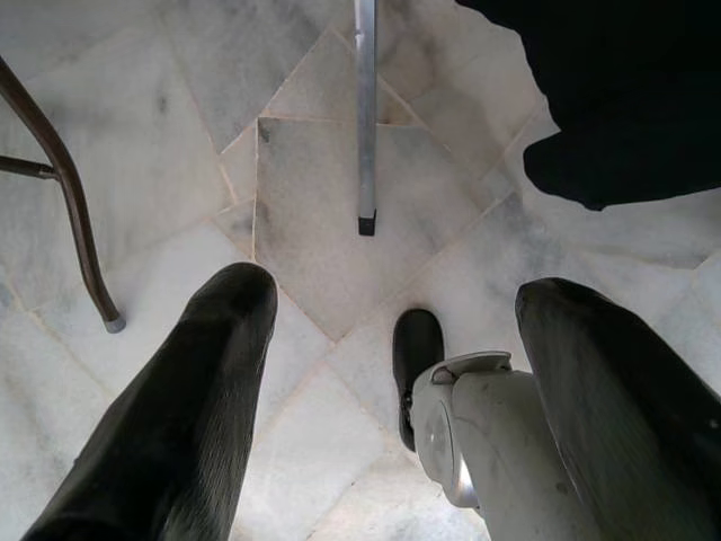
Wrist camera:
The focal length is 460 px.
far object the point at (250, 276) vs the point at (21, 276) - The point at (21, 276).
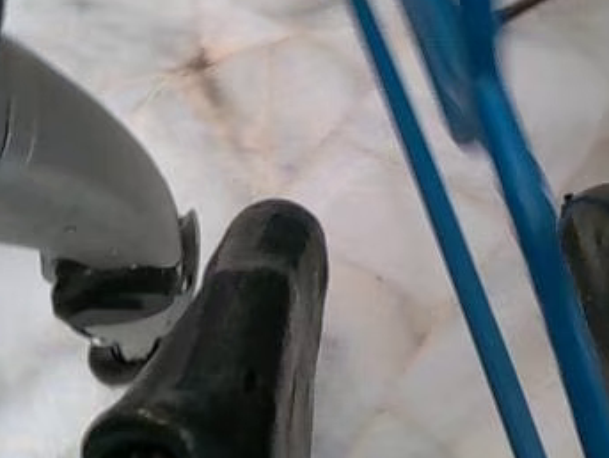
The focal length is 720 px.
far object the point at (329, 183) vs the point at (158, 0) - The point at (158, 0).
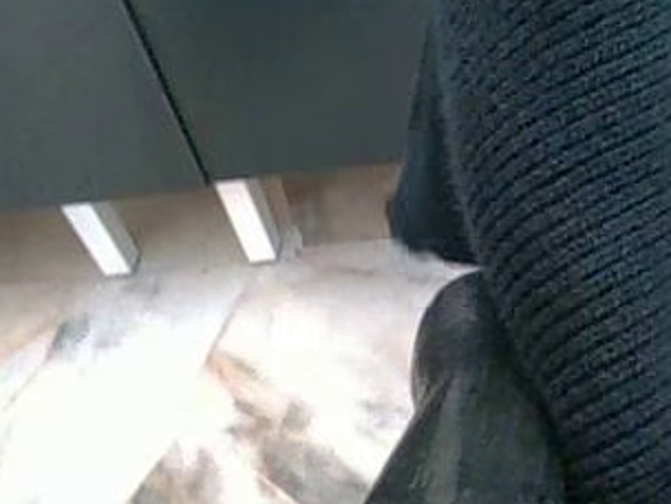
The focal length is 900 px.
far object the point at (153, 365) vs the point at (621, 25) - The point at (153, 365).
